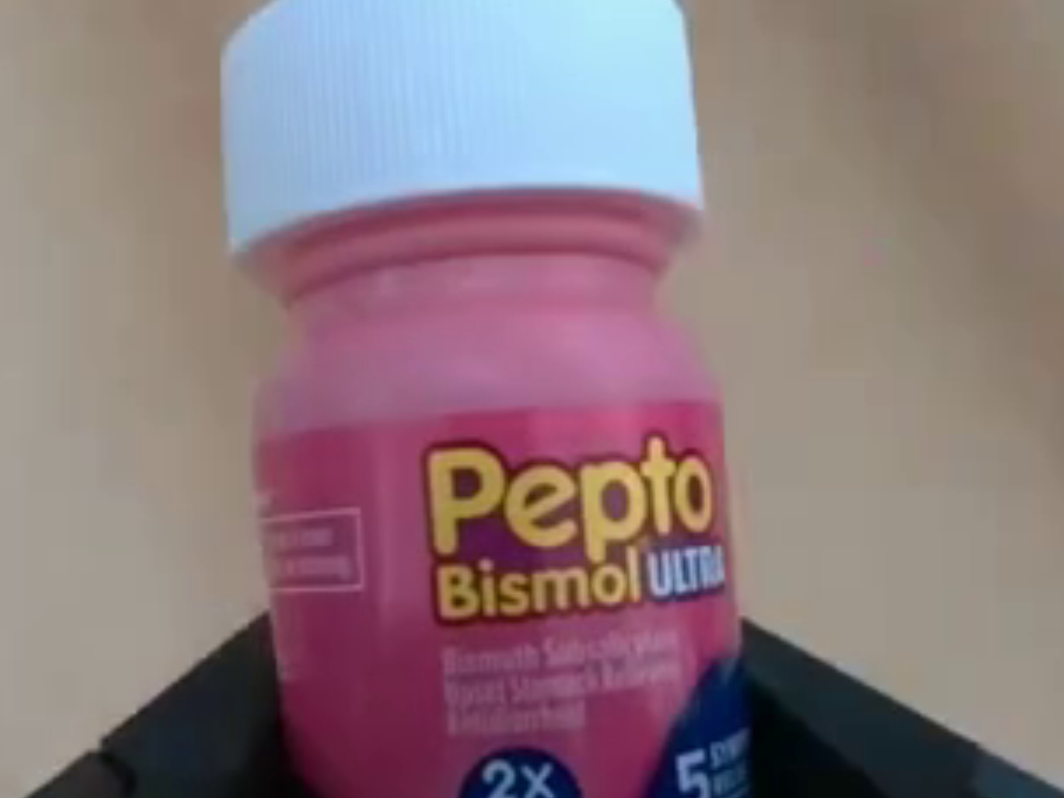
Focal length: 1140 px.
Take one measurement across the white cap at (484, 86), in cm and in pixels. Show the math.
Physical size ~ 3.6 cm
Edge pixels: (222, 112), (689, 66)
Size in the image = sqrt((689 - 222)**2 + (112 - 66)**2) = 469 px
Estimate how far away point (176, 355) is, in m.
0.181
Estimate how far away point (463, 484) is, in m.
0.075
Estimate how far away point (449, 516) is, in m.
0.075
